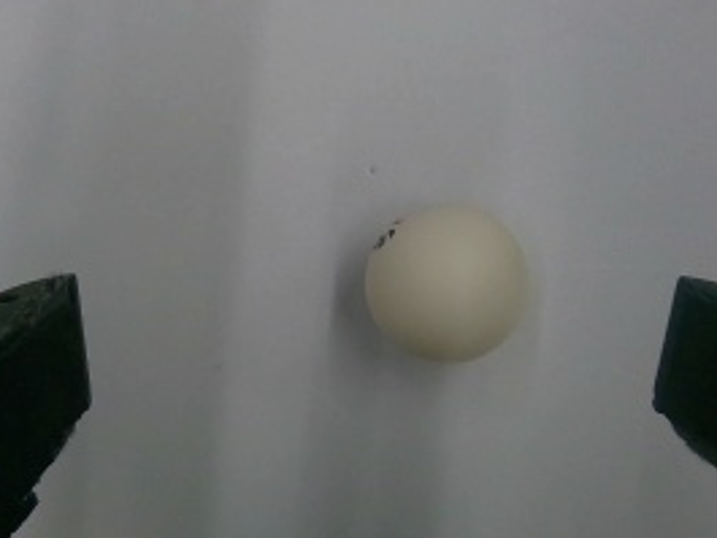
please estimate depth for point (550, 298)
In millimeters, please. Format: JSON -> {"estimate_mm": 174}
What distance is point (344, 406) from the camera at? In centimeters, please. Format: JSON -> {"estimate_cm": 17.5}
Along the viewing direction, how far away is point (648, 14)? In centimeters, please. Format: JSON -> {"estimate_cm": 17.5}
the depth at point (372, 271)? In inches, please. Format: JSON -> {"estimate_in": 5.8}
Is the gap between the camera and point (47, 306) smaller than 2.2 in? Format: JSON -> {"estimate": false}
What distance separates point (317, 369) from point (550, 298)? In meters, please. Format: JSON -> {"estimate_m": 0.071}
